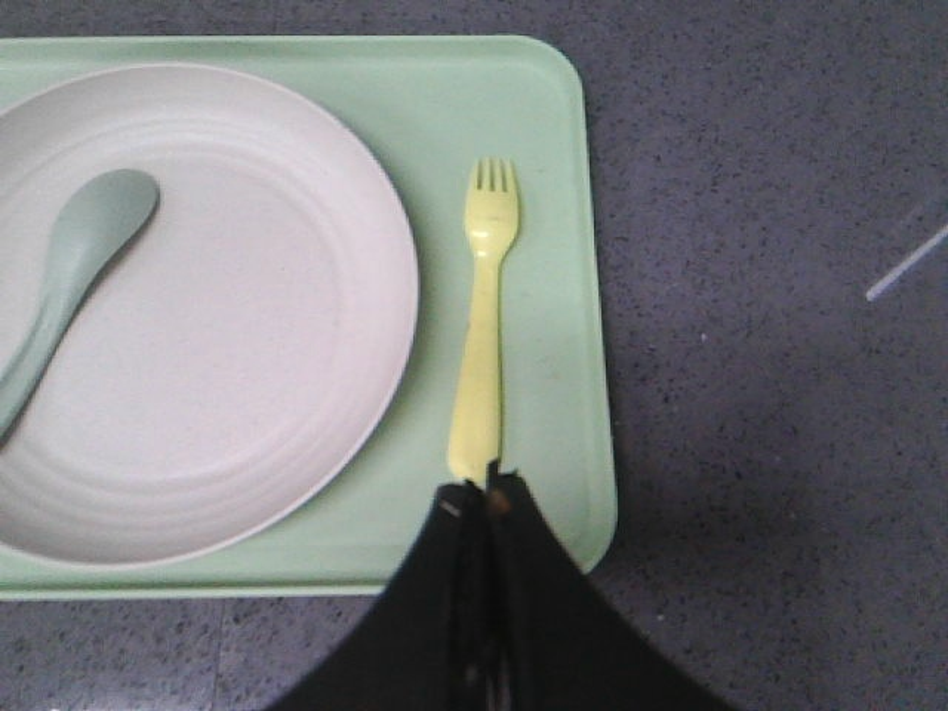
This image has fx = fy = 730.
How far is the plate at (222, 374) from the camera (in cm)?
32.6
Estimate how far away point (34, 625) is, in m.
0.292
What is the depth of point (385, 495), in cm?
30.8
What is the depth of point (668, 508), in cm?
30.9
